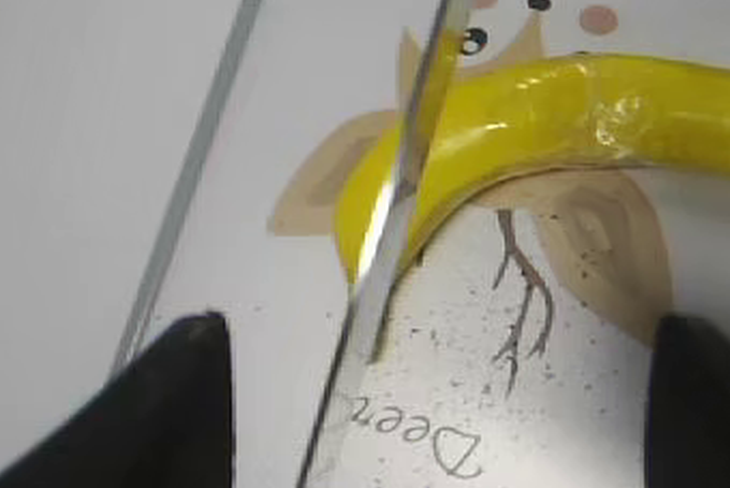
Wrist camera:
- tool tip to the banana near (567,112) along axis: 19.8 cm
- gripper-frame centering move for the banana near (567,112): 4.2 cm to the right, 3.9 cm down
